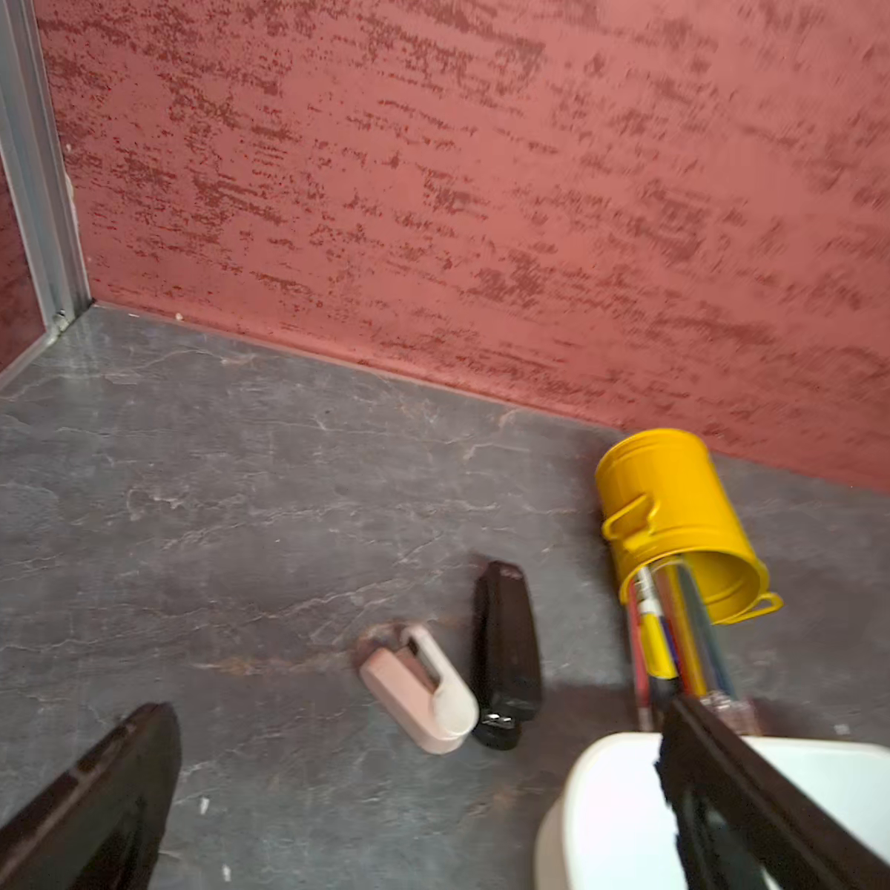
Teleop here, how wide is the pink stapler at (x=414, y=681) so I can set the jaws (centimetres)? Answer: Around 4.2 centimeters
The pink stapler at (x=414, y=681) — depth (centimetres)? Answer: Around 28.5 centimeters
